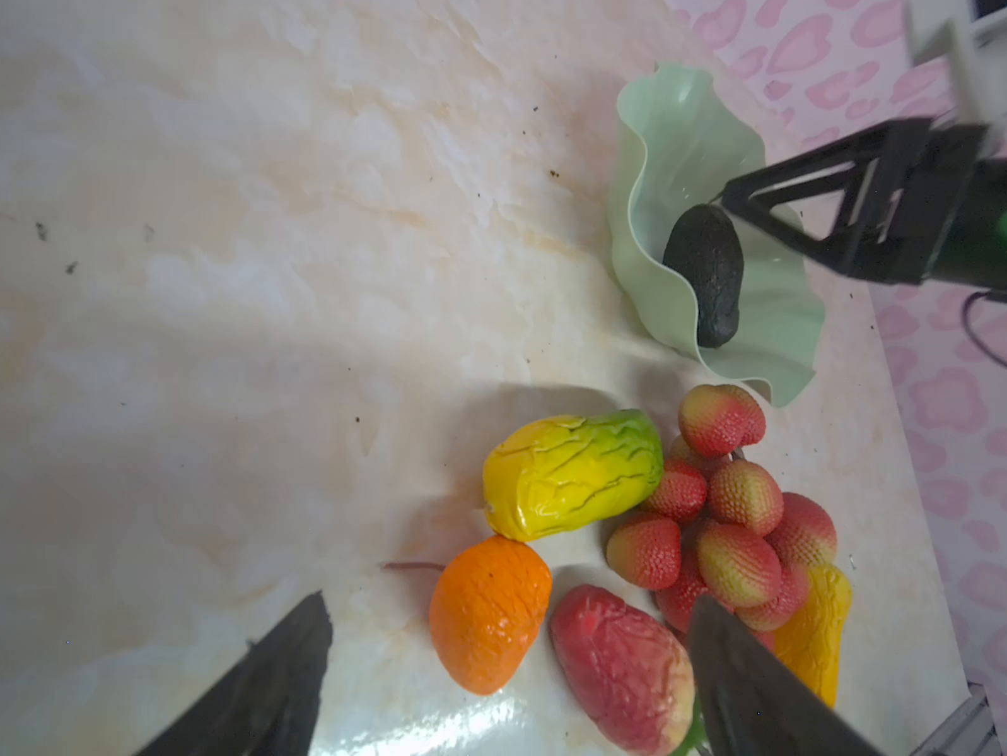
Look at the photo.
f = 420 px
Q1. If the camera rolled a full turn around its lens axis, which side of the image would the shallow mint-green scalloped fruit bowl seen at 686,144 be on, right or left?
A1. right

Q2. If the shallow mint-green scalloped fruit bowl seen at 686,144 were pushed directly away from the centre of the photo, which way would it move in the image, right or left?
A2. right

